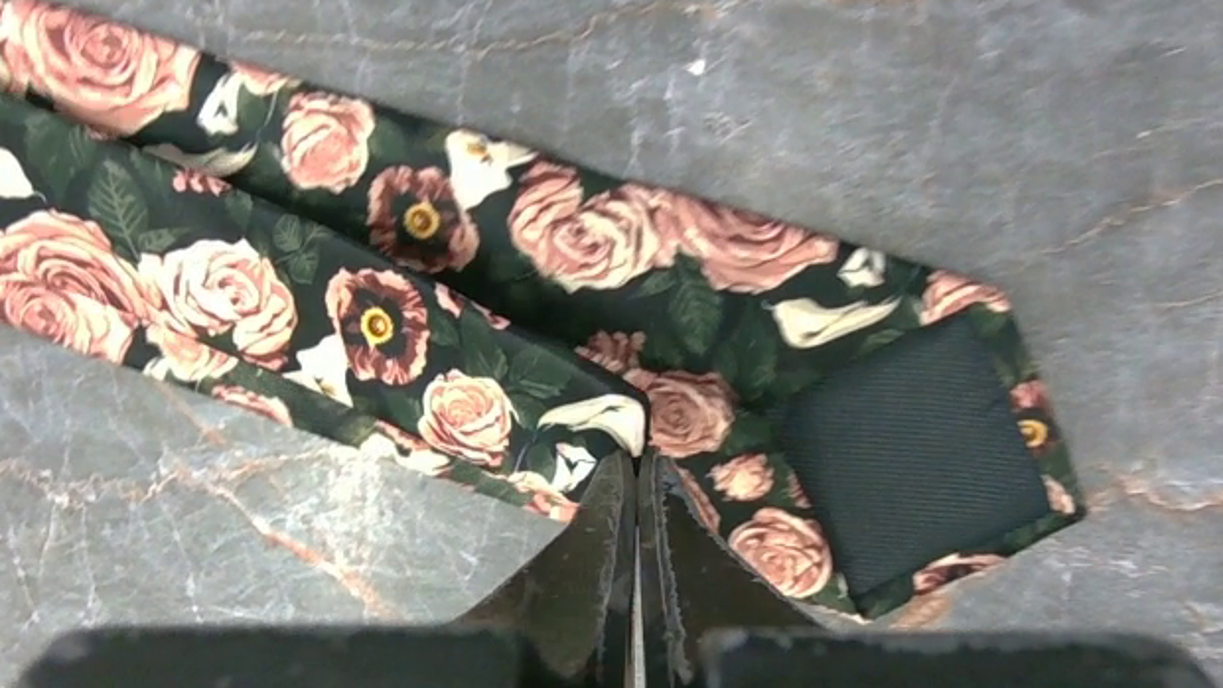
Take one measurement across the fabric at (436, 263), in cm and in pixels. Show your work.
True span ≈ 7.0 cm
Edge pixels: (378, 455), (476, 132)
Span in the image = √((476 − 378)² + (455 − 132)²) = 338 px
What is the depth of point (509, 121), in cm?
17.3
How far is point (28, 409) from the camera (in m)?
0.187
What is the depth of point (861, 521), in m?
0.182
